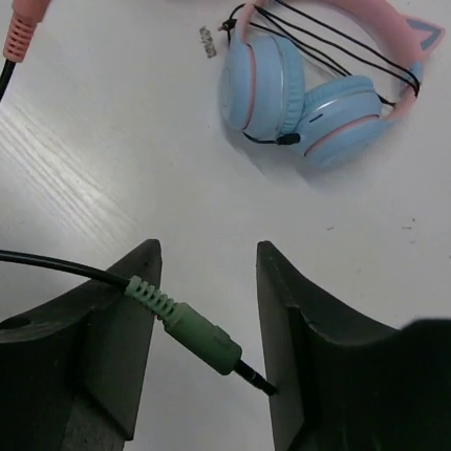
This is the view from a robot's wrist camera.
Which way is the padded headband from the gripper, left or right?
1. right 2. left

1. right

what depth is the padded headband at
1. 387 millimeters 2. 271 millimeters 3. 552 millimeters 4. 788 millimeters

1. 387 millimeters

